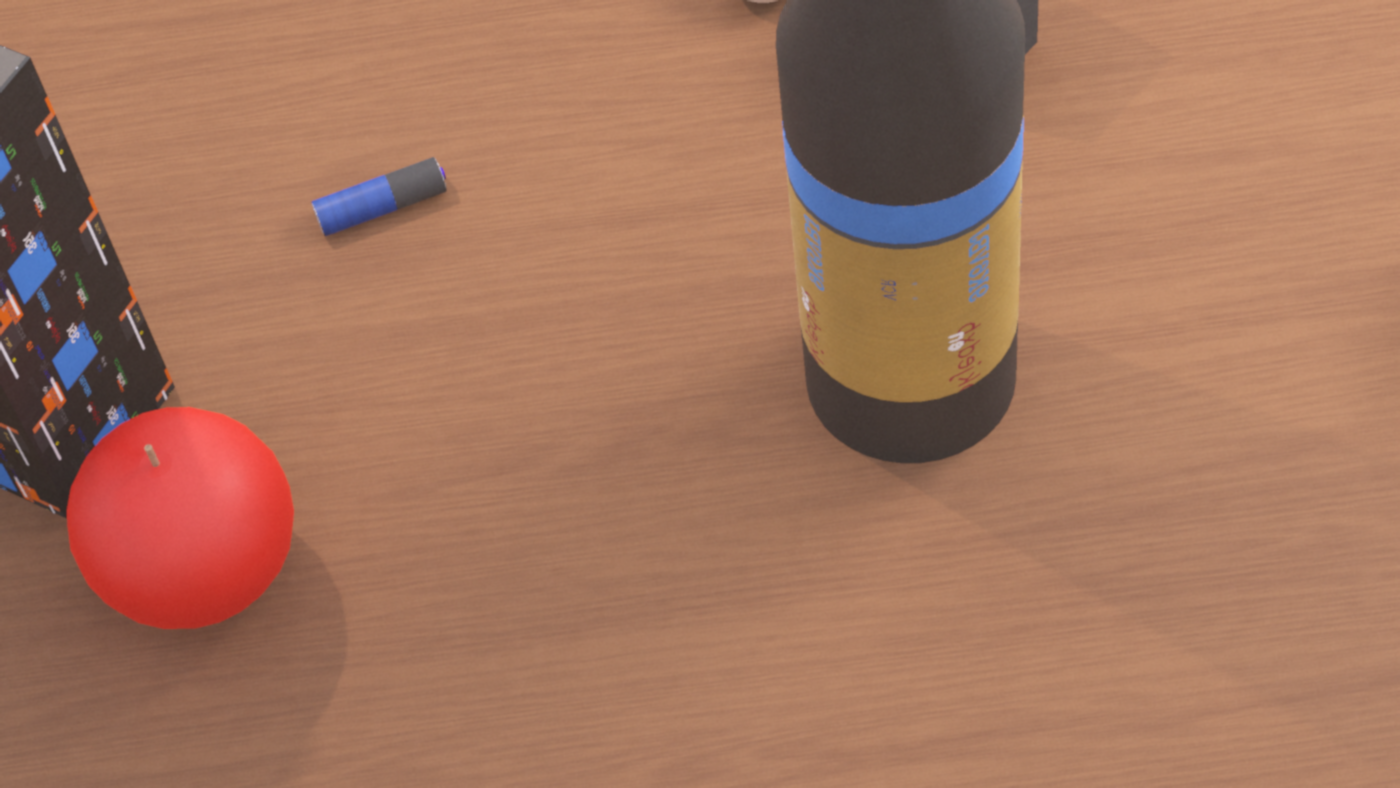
Question: Checking: how far is the spot at x=481, y=258 from my camera right now? A rough figure will do.
Answer: 103 centimetres

Question: how far away is the battery at x=379, y=196 from the camera in this shot
A rough figure will do.
Answer: 104 centimetres

Question: depth of the spot at x=766, y=7
A rough figure will do.
Answer: 109 centimetres

Question: what's the real distance the battery at x=379, y=196 to the spot at x=771, y=88
A rough figure will do.
Answer: 16 centimetres

Question: Compute the depth of the spot at x=117, y=366 in camera coordinates. A rough figure will do.
Answer: 97 centimetres

Question: Roughly how far is the spot at x=117, y=366 from the spot at x=766, y=7 in the actual scene? A rough figure will do.
Answer: 30 centimetres

Question: Camera-to-spot at x=837, y=42 range? A rough figure will do.
Answer: 80 centimetres

